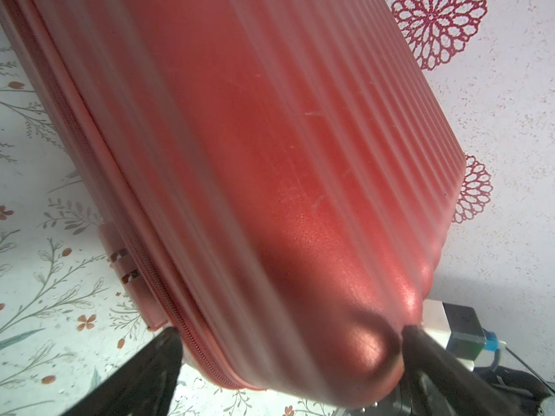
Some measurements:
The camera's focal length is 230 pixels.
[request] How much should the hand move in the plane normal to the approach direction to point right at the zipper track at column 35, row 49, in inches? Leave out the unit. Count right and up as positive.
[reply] -4.4, 3.9
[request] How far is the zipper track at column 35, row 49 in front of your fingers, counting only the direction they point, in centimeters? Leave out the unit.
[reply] 5.4
